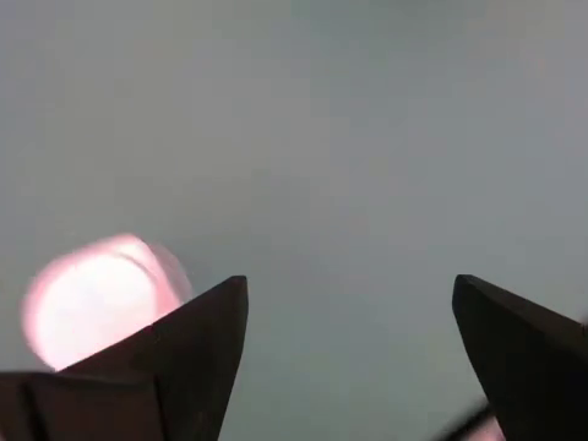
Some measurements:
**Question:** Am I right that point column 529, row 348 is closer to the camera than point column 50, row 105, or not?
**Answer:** Yes.

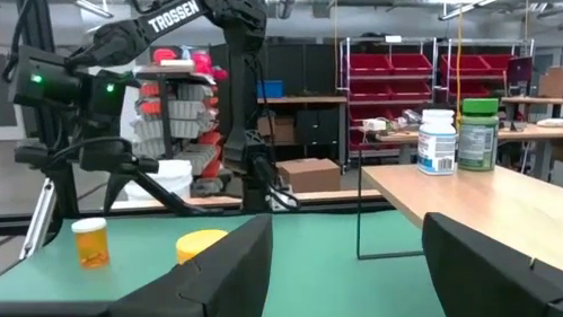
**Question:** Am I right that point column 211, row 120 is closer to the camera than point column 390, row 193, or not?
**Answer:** No.

